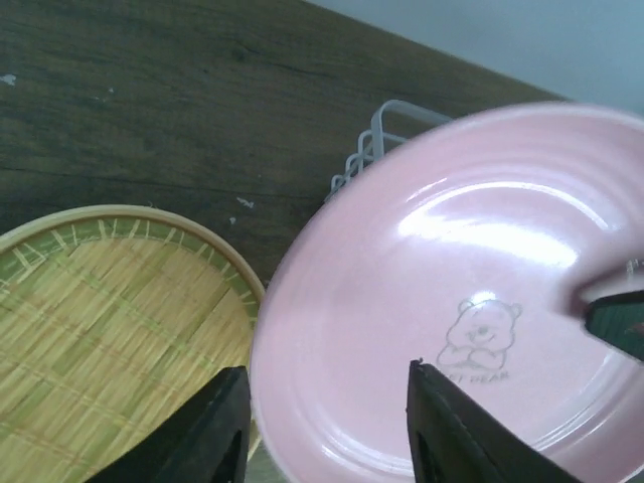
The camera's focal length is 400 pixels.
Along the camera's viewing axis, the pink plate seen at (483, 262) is one hundred fifty-eight millimetres out.
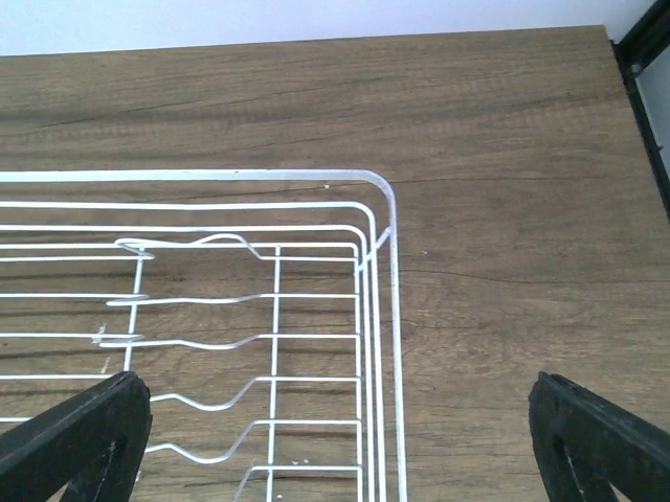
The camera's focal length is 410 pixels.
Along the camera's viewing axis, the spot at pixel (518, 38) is four hundred eighteen millimetres out.
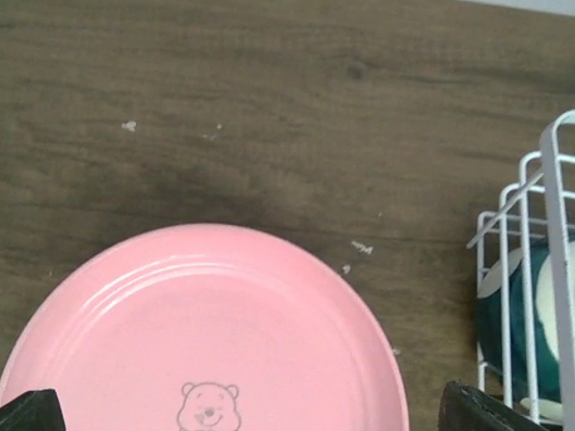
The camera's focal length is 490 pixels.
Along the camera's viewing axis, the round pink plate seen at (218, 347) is two hundred sixty-one millimetres out.
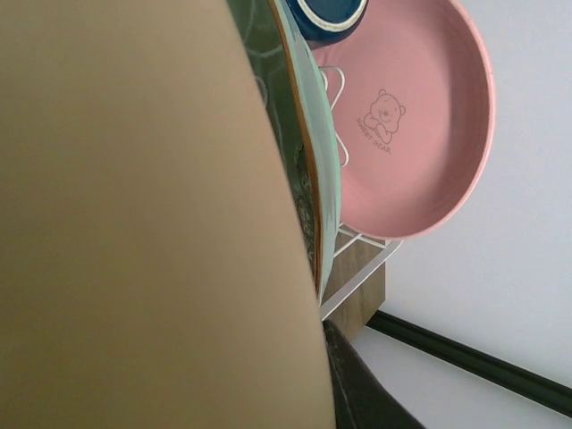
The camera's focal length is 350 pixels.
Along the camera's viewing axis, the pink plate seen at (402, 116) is two hundred seventy millimetres out.
